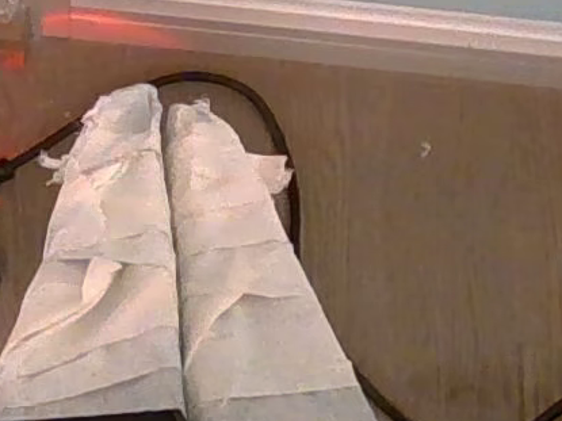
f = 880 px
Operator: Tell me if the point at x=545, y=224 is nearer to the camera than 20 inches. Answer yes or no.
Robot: no
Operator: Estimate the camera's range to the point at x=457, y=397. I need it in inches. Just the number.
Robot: 30.8
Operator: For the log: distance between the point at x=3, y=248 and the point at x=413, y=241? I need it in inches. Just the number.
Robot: 13.8
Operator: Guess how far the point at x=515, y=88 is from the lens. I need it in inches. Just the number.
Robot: 34.2
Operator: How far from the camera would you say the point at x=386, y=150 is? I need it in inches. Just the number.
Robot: 32.5
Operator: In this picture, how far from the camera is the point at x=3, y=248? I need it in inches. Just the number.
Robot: 28.6
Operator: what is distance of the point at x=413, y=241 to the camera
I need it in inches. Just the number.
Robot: 31.8
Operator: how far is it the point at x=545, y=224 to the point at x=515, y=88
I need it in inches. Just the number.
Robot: 5.0
